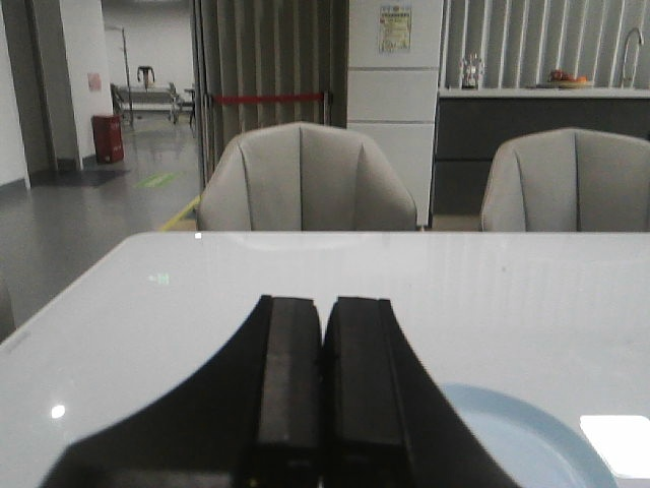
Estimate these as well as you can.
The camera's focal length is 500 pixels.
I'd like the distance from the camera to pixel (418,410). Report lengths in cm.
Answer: about 7.9 centimetres
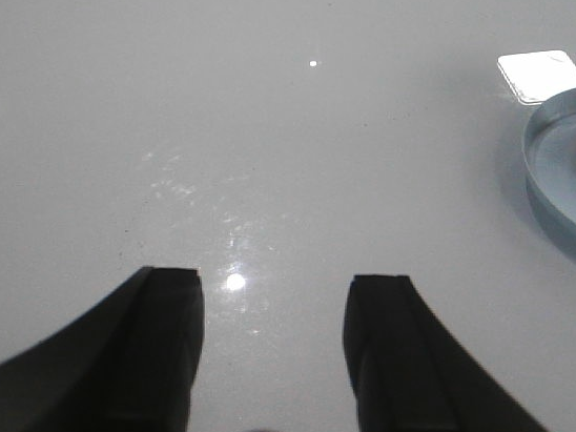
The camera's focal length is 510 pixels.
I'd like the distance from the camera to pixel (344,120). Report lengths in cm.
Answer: about 45.3 centimetres
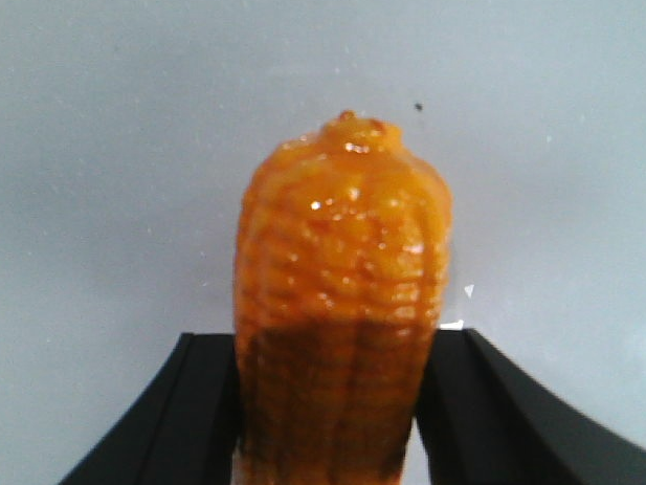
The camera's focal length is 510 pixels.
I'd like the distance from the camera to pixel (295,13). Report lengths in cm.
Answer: about 11.5 centimetres
